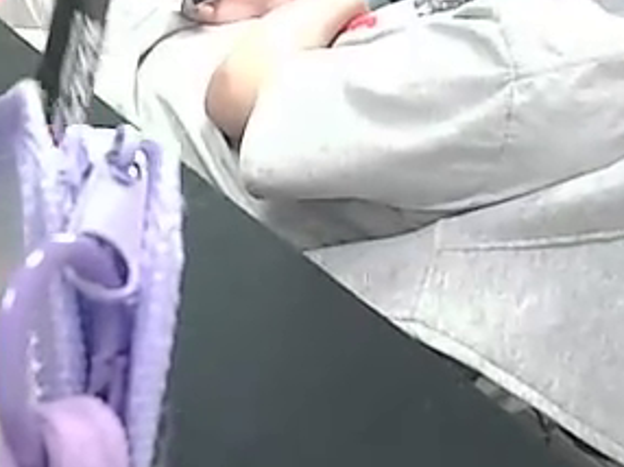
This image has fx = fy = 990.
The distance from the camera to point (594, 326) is 68.3 centimeters.
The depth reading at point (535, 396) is 68.6 centimeters.
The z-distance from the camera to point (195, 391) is 50.7 centimeters.
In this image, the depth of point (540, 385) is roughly 68.5 centimeters.
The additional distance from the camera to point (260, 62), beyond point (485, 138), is 12.4 centimeters.
